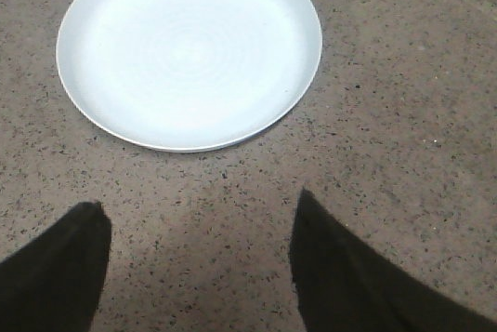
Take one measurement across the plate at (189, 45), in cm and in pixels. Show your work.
True span ≈ 18.3 cm
Edges: (56, 48), (321, 48)
Span in the image = 321 - 56 = 265 px
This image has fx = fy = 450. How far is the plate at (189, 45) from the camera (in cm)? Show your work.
Distance = focal length × true span / span in the image = 450 × 18.3 / 265 = 31.1 cm
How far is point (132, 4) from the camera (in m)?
0.356
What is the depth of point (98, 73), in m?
0.323
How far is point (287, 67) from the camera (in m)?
0.319
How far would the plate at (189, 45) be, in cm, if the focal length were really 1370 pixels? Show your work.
Distance = focal length × true span / span in the image = 1370 × 18.3 / 265 = 94.6 cm
